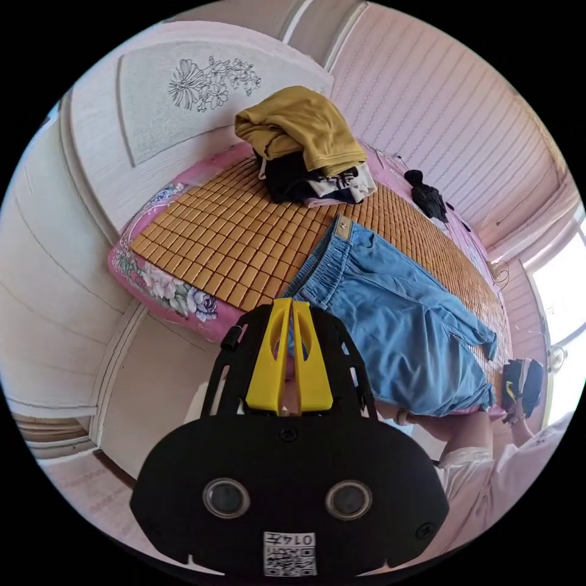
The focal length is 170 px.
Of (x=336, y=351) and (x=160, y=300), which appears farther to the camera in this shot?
(x=160, y=300)

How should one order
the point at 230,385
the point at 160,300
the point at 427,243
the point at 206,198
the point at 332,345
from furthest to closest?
the point at 427,243, the point at 206,198, the point at 160,300, the point at 332,345, the point at 230,385

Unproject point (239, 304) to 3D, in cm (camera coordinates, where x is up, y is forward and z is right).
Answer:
(-1.0, 27.6, -9.2)

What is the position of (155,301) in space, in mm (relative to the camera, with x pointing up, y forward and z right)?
(-5, 302, -305)

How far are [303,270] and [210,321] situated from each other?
0.19 metres

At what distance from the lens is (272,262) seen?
32.1 centimetres

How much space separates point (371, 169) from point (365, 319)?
959 mm

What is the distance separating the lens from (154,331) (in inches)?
25.13

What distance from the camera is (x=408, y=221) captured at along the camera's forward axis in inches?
22.85

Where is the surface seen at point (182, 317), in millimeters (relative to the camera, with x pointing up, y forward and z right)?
(-39, 309, -231)

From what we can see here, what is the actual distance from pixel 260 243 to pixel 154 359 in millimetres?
731

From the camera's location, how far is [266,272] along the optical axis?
12.19 inches

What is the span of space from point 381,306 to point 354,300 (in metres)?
0.06

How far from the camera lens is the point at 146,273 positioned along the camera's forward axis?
0.870 ft

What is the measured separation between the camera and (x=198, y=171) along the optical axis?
1.254 feet

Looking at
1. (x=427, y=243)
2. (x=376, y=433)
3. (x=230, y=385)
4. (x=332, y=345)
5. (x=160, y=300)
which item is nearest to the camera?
(x=376, y=433)

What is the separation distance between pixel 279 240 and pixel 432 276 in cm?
52.6

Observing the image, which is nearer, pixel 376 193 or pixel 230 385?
pixel 230 385

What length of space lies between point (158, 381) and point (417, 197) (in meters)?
1.63

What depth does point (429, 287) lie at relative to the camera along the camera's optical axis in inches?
15.63

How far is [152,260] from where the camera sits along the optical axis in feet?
0.85

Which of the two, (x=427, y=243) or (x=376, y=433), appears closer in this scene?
(x=376, y=433)

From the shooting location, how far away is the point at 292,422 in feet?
0.16
